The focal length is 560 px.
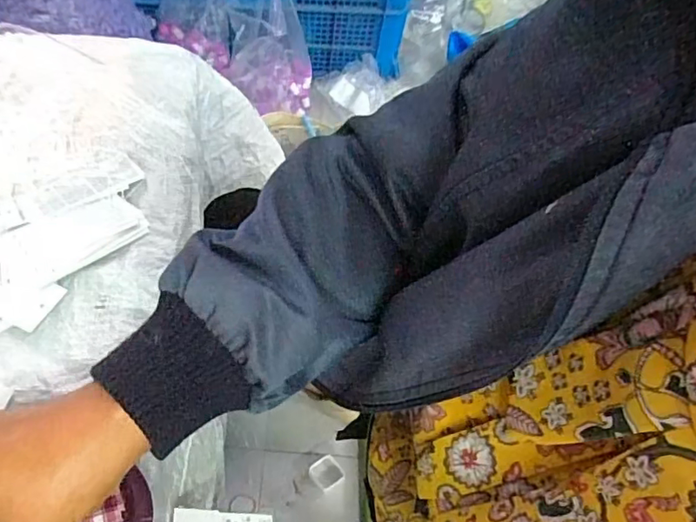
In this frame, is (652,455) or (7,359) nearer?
(652,455)

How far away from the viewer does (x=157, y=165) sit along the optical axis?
465 mm

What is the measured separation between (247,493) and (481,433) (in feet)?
2.143

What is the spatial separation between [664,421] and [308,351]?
0.512 feet

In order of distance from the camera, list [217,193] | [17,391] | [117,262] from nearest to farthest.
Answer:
[17,391] < [117,262] < [217,193]

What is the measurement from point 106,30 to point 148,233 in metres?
0.689

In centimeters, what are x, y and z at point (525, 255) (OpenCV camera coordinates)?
(6.3, -0.1, 21.3)

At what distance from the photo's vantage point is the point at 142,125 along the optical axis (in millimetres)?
474

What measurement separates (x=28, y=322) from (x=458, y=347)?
297 mm

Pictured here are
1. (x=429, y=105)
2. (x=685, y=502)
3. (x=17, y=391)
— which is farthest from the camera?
(x=17, y=391)

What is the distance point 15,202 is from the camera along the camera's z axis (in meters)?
0.414

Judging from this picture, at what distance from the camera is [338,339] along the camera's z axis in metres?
0.293

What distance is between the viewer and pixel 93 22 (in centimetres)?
94.3

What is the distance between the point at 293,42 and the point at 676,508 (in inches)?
48.49

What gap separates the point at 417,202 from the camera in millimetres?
305

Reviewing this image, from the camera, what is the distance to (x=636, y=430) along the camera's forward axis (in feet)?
0.596

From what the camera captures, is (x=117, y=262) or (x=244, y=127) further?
(x=244, y=127)

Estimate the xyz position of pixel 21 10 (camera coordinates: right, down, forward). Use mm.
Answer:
(-509, -384, 860)

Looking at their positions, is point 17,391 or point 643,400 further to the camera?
point 17,391

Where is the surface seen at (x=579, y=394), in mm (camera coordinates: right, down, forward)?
(81, 49, 207)

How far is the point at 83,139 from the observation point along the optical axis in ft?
1.484

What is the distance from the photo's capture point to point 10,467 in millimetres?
236

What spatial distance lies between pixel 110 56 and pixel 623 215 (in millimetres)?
483
